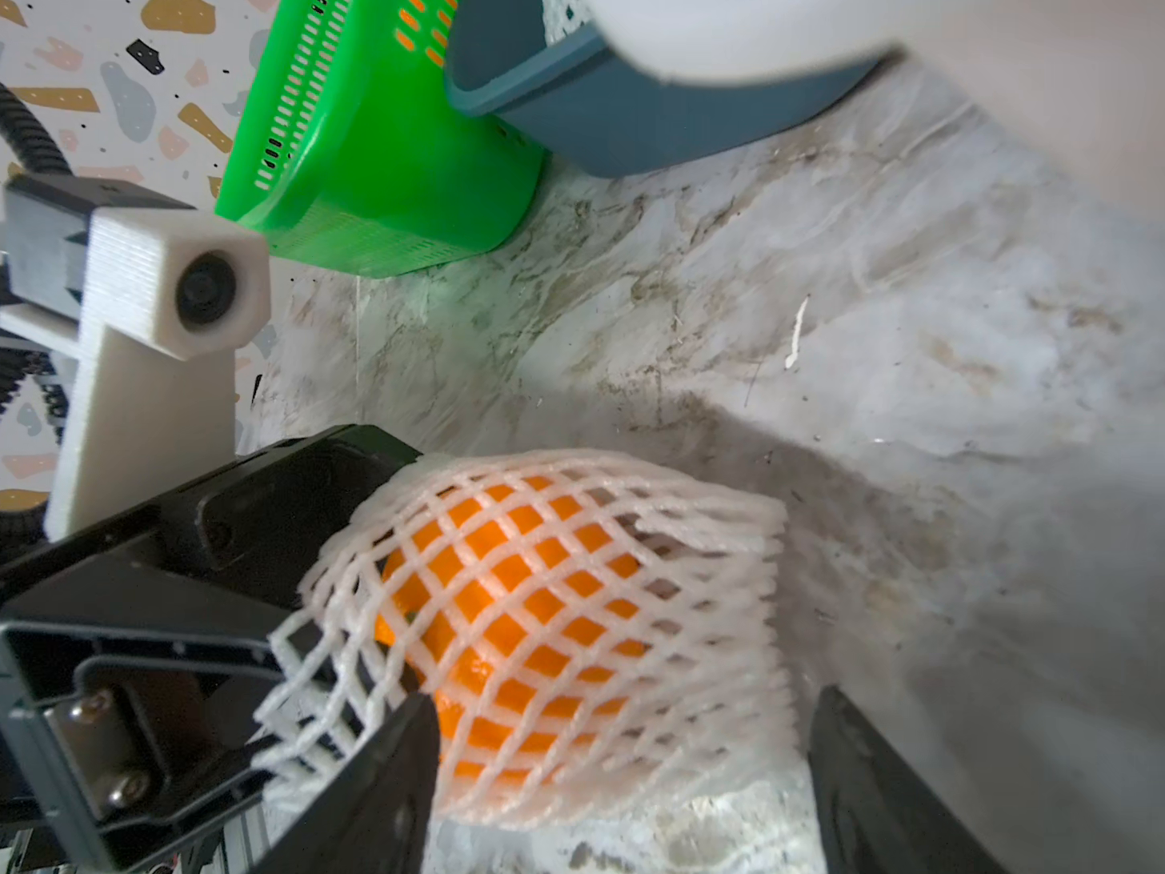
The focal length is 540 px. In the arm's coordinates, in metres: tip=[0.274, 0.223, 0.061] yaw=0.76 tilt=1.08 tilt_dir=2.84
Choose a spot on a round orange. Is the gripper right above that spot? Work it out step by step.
Round orange: at (532, 602)
Going straight down, the gripper lands at: (693, 715)
Offset right in the picture ≈ -0.016 m
Offset up in the picture ≈ 0.018 m
Picture right, in the arm's axes = (cos(yaw), sin(yaw)) = (cos(0.76), sin(0.76)) = (0.725, 0.689)
Picture up, in the arm's axes = (-sin(yaw), cos(yaw)) = (-0.689, 0.725)
Move = offset right × picture right + offset up × picture up = -0.016 × (0.725, 0.689) + 0.018 × (-0.689, 0.725) = (-0.024, 0.002) m
Target = tip + move = (0.274, 0.223) + (-0.024, 0.002) = (0.250, 0.225) m
Length of the move = √((-0.024)² + 0.002²) = 0.024 m
Lined up (within 0.02 m)? 0.024 ≥ 0.02, so no
